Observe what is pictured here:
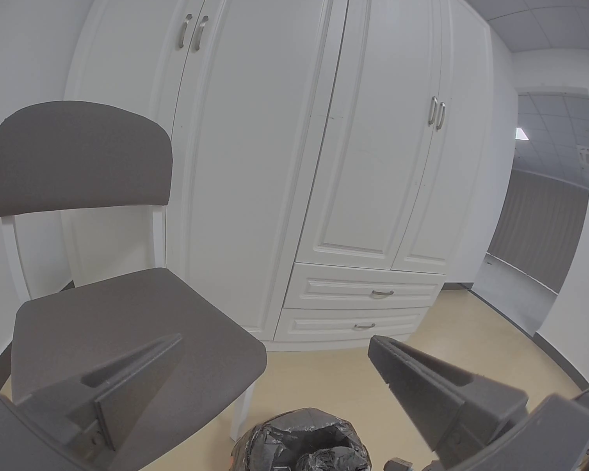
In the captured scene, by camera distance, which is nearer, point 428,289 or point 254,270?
point 254,270

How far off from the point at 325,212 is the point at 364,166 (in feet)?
0.600

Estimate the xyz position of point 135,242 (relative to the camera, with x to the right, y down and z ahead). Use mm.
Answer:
(-471, 18, 494)

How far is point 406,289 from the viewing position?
0.813 metres

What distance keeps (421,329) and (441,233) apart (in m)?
0.747

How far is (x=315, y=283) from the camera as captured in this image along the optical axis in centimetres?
68.8

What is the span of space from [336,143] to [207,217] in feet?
1.369

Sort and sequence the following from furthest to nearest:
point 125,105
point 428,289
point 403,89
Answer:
point 428,289 > point 403,89 > point 125,105

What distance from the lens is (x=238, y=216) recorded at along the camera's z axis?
55.1 cm

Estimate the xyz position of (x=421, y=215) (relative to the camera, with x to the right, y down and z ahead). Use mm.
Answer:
(482, -78, 704)

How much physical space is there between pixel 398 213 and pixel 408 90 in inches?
16.35

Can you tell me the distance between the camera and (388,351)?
7.5 centimetres

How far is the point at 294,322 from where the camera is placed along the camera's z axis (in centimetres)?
73.6

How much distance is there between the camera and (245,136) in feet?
1.581

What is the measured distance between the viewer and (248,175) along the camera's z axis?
0.519m

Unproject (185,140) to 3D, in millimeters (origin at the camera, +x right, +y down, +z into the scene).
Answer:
(-276, -248, 446)

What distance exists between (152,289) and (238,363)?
0.246 metres

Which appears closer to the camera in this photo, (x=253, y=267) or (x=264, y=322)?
(x=253, y=267)

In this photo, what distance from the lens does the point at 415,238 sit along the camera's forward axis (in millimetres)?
735

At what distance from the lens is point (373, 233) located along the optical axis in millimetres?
678

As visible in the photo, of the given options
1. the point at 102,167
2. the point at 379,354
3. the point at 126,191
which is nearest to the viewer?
the point at 379,354

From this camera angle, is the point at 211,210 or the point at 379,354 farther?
the point at 211,210

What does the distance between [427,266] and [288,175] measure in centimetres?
72.2
